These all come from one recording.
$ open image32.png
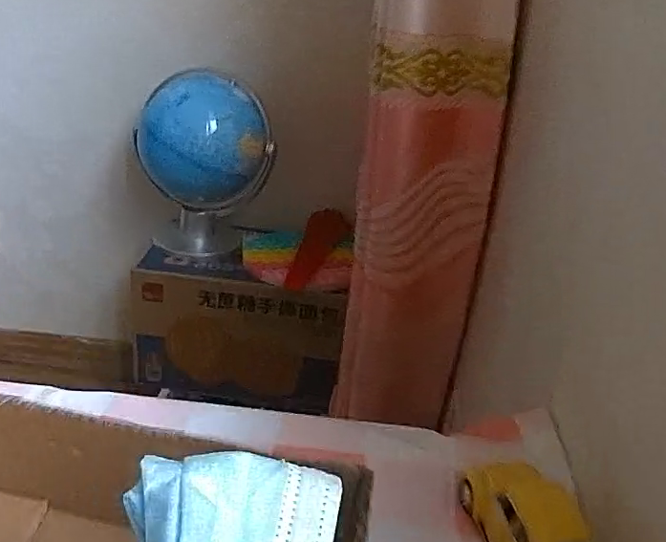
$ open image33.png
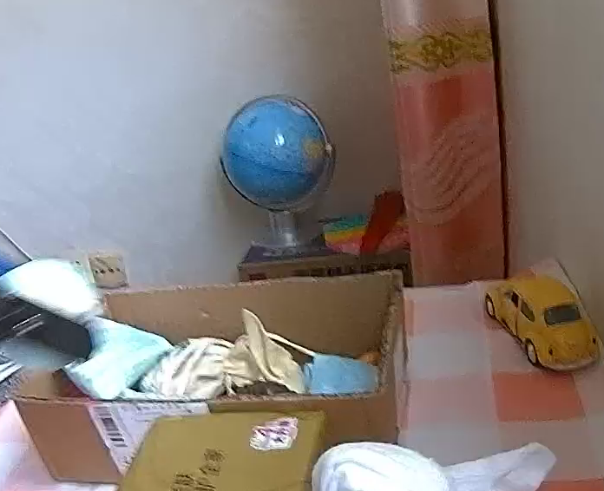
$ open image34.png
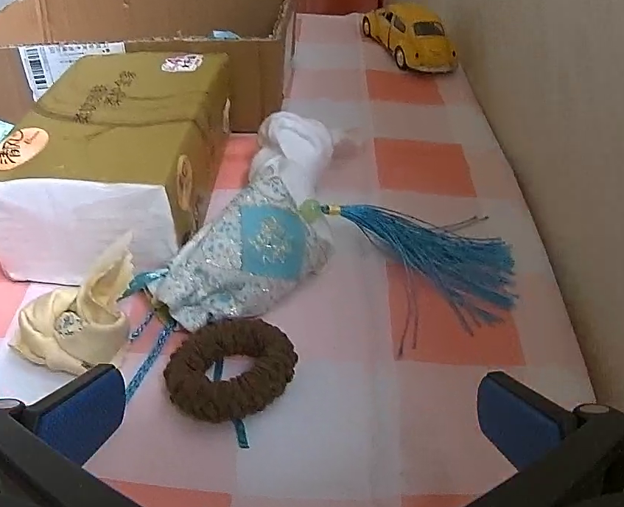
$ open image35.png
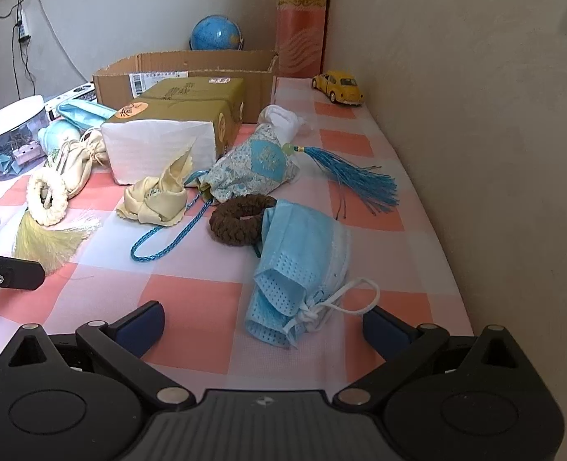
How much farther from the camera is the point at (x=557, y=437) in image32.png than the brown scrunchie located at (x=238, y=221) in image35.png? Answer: 11.2 inches.
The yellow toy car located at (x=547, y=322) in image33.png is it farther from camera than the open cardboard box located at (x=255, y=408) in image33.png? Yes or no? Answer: Yes.
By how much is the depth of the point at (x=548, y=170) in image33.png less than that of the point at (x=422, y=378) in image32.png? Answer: 11.0 inches.
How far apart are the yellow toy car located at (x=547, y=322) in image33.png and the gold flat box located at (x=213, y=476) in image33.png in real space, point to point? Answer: Approx. 9.8 inches.
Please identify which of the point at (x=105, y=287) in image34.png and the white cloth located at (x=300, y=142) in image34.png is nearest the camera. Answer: The point at (x=105, y=287) in image34.png.
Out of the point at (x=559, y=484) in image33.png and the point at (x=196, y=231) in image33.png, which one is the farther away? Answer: The point at (x=196, y=231) in image33.png.
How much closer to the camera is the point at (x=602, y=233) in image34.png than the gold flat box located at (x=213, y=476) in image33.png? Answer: 2.1 inches.
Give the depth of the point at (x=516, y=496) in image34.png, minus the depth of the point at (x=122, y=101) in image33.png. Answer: -51.5 inches.
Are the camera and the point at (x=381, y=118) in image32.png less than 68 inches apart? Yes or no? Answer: Yes.
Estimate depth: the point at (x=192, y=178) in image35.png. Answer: Approx. 8.5 inches.
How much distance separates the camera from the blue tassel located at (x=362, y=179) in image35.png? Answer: Approx. 10.1 inches.
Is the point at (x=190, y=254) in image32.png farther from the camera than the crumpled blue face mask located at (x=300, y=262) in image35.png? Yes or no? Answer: Yes.
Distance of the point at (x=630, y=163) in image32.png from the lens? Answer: Approx. 16.4 inches.
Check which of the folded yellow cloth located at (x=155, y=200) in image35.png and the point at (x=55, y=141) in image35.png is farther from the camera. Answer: The point at (x=55, y=141) in image35.png.
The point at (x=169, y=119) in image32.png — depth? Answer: Approx. 39.0 inches.
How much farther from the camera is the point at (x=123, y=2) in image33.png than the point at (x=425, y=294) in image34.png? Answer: 41.6 inches.
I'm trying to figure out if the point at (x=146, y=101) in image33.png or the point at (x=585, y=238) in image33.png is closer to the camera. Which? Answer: The point at (x=585, y=238) in image33.png.
